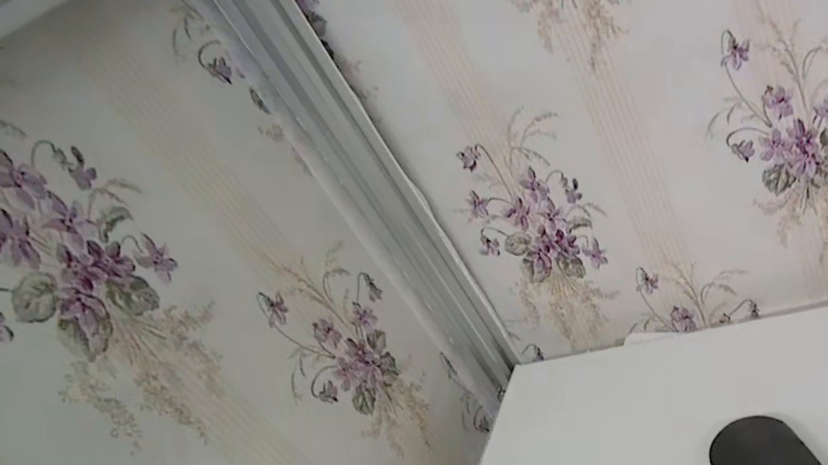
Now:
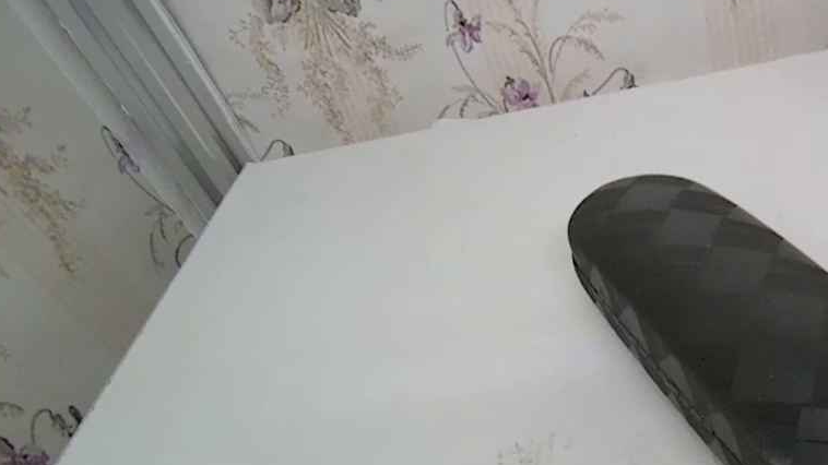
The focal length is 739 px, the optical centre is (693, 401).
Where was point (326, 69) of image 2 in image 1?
[563, 305]
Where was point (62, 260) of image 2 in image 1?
[425, 439]
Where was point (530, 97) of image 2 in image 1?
[689, 317]
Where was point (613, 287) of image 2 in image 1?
out of view
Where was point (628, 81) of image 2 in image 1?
[753, 307]
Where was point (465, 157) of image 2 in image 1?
[649, 370]
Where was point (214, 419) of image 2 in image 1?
out of view
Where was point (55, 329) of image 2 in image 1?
out of view
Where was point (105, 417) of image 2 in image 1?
out of view
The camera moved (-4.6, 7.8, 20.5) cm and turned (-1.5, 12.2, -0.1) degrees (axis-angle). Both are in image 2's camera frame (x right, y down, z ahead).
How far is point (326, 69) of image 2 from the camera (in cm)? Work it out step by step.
Same point in image 1: (563, 305)
Lens distortion: small, but non-square pixels can throw off triangulation
Estimated depth ≈ 41.1 cm
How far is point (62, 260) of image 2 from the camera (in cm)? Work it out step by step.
Same point in image 1: (425, 439)
Lens distortion: small, but non-square pixels can throw off triangulation
Estimated depth ≈ 36.1 cm
